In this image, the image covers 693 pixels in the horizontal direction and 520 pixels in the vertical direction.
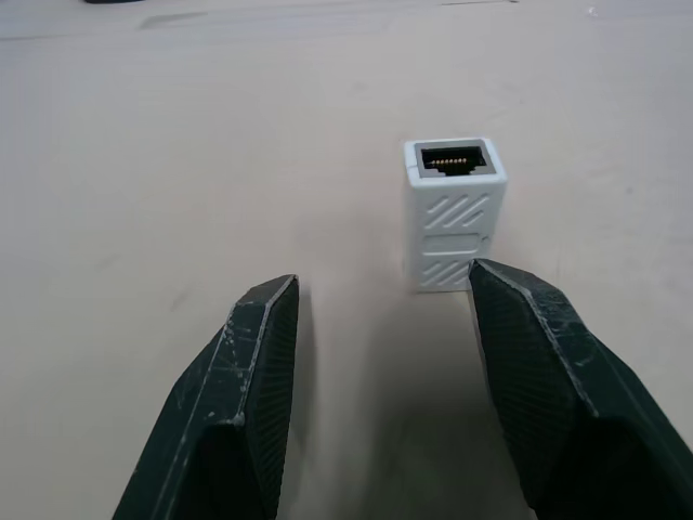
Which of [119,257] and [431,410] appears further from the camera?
[119,257]

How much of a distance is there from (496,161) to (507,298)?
0.03 metres

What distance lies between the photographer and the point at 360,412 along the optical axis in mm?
90

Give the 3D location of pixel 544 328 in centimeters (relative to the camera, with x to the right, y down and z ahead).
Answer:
(3.0, 1.0, 6.5)

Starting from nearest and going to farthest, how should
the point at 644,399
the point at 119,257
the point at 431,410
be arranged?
the point at 644,399
the point at 431,410
the point at 119,257

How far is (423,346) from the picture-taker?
0.10 metres

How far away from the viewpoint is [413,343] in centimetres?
10.2

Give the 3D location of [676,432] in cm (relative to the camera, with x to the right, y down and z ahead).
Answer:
(4.4, 2.3, 5.6)

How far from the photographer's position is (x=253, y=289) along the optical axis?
91 mm

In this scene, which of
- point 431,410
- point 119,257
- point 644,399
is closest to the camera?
point 644,399

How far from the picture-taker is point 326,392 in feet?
0.31

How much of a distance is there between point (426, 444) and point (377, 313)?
3.4 centimetres

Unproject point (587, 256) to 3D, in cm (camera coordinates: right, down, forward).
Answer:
(6.5, -0.2, 11.4)

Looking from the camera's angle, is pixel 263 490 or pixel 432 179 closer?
pixel 263 490

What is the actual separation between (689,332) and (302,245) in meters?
0.10

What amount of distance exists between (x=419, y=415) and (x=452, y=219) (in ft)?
0.14

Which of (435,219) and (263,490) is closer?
(263,490)

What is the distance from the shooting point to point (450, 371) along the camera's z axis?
0.10 metres

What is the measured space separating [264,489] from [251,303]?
0.102ft

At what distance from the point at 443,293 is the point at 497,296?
0.086 feet

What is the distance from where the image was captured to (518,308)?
0.07 meters

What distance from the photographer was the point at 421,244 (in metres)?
0.10

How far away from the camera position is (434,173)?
0.304ft
